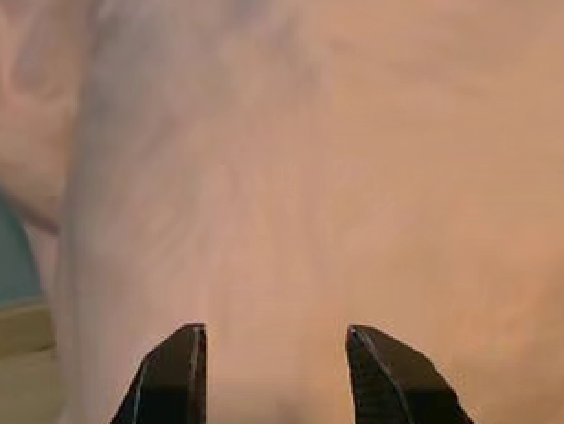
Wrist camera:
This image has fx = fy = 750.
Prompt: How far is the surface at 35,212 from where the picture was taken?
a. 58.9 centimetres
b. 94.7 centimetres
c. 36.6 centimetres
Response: c. 36.6 centimetres

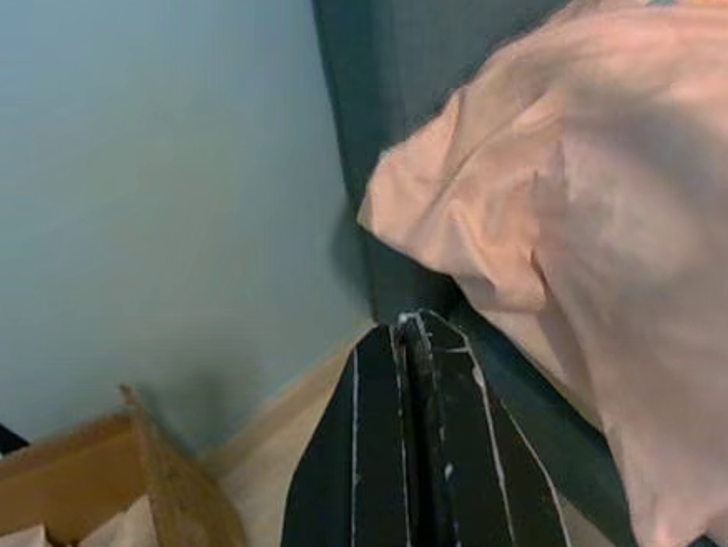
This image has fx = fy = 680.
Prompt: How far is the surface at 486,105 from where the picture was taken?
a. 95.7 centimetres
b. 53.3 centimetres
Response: b. 53.3 centimetres

